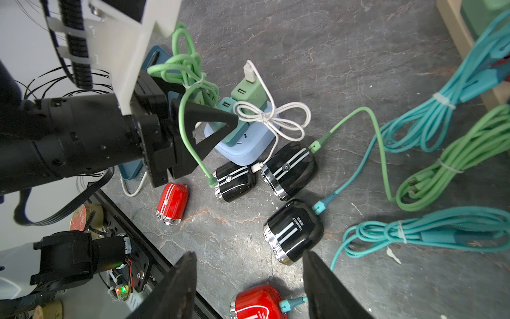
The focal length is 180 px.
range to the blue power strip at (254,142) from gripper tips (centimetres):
16
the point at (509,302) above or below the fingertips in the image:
below
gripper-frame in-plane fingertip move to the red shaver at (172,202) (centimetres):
14 left, then 12 down
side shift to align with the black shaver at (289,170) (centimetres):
5 right
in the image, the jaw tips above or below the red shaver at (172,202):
below
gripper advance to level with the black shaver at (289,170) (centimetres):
13
